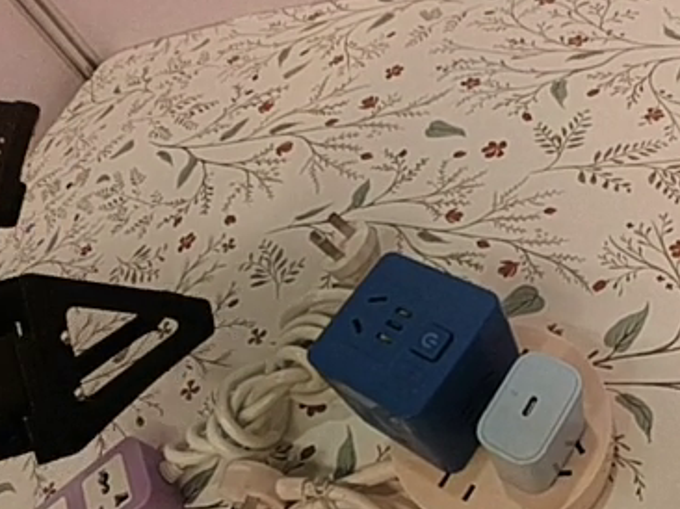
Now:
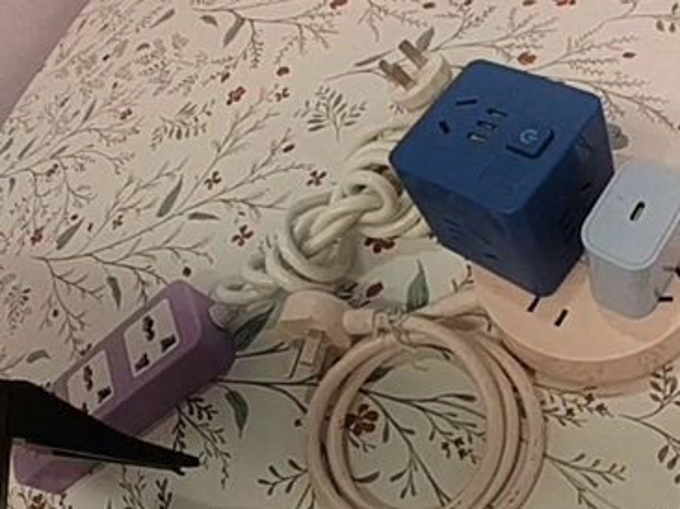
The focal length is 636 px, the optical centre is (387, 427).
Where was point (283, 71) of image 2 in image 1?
[230, 220]
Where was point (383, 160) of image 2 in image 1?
[312, 335]
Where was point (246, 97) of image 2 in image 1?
[195, 245]
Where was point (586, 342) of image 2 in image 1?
out of view
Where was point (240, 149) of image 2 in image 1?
hidden
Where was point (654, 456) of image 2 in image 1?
out of view
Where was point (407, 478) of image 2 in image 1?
out of view
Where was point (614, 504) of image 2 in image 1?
out of view
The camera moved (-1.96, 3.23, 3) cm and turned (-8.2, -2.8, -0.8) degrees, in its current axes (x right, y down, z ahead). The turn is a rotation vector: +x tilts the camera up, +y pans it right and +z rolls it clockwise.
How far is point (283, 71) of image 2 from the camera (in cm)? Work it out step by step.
Same point in image 1: (230, 220)
Lens distortion: too large to triangulate
Depth by eye ≈ 39.1 cm
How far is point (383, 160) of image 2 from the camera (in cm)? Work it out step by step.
Same point in image 1: (312, 335)
Lens distortion: too large to triangulate
Depth by eye ≈ 27.4 cm
